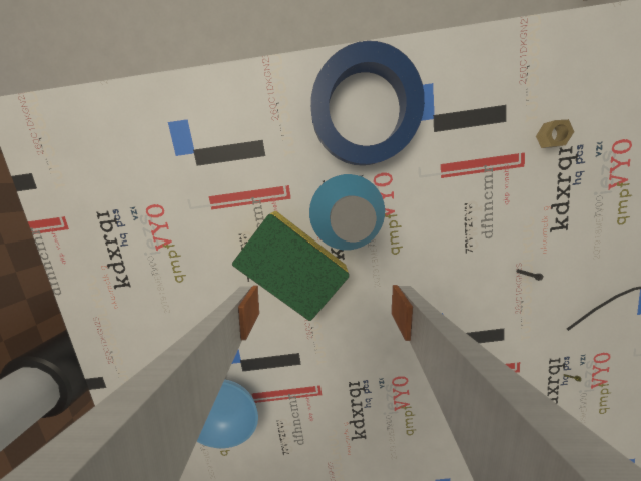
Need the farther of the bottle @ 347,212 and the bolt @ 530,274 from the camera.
The bolt.
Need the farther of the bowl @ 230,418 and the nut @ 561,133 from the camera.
The bowl.
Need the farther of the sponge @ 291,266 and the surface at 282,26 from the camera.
The surface at 282,26.
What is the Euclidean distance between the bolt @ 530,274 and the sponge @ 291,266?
About 28.2 cm.
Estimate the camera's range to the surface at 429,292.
About 32.4 cm.
